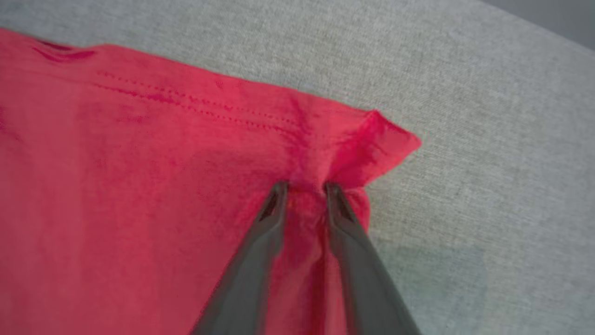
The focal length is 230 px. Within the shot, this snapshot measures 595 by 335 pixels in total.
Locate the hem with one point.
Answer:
[386,138]

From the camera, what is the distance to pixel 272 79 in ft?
0.31

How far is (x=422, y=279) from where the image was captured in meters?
0.09

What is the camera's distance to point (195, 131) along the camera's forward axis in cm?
9.4

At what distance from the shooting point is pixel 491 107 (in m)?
0.09

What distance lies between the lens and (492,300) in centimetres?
9.4

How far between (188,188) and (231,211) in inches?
0.79

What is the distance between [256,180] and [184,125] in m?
0.04

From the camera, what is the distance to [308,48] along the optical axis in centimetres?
9.4

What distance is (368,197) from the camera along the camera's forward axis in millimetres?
93

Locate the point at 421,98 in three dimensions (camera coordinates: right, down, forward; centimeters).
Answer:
(5.1, -2.8, 9.2)

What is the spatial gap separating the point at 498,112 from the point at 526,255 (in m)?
0.06

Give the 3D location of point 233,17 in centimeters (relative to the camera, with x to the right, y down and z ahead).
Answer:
(-2.6, -6.1, 9.3)

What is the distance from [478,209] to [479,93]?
47 millimetres

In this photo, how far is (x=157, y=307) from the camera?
0.09 metres
